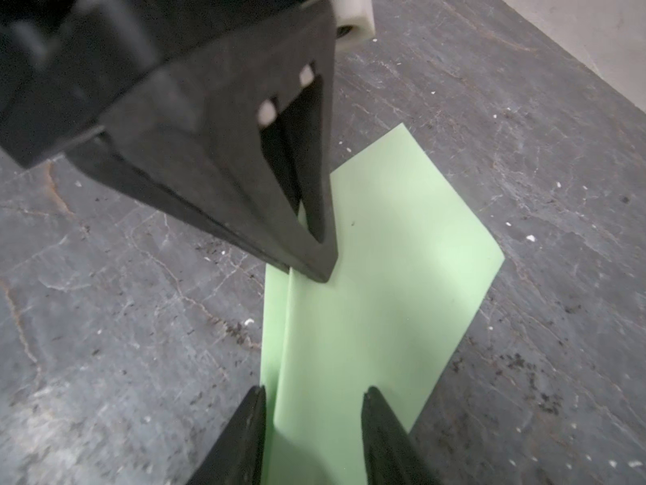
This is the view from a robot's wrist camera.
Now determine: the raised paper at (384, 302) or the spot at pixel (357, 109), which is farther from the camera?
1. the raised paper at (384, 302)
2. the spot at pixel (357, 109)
2
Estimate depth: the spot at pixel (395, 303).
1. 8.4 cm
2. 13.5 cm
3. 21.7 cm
2
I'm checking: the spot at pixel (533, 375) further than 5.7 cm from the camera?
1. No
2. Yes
2
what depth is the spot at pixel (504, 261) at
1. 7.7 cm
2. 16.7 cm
2
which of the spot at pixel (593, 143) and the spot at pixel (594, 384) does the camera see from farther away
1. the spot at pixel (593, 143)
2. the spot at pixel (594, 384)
1
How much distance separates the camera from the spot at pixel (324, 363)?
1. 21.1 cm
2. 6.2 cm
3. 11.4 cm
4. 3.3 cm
3
